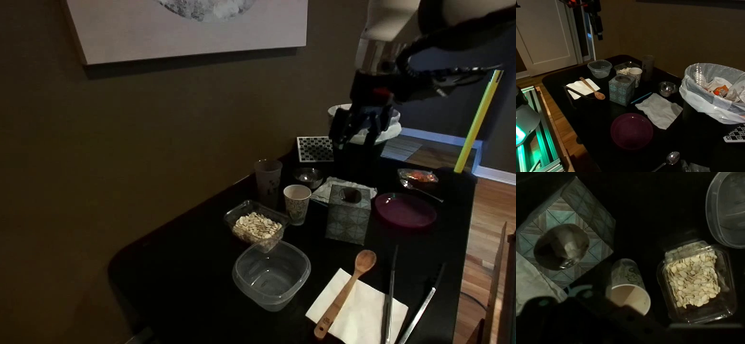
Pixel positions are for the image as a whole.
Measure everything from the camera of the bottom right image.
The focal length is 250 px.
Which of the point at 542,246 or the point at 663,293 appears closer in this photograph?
the point at 542,246

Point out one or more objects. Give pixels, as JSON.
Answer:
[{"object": "clear plastic container", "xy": [703, 315]}]

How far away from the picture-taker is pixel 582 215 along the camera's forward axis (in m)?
0.35

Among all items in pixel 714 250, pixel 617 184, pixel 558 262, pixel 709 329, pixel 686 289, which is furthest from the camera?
pixel 686 289

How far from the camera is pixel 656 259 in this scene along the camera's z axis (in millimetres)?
532

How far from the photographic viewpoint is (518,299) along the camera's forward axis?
0.56 meters

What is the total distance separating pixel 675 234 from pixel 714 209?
12.8 cm

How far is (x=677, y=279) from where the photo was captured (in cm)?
51.7

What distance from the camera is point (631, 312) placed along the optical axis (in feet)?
0.32

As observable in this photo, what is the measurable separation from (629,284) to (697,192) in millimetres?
217

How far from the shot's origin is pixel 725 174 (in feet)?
1.21

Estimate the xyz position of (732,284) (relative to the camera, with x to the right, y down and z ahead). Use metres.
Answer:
(0.202, 0.052, 0.491)

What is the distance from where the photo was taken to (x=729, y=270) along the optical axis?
1.547 ft

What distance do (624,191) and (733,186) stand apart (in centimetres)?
20.4

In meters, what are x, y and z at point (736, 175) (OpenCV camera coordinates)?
(0.193, -0.152, 0.444)

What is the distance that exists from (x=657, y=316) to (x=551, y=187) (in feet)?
1.26

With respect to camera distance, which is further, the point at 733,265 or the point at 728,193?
the point at 733,265

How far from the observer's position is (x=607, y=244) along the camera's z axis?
1.197ft
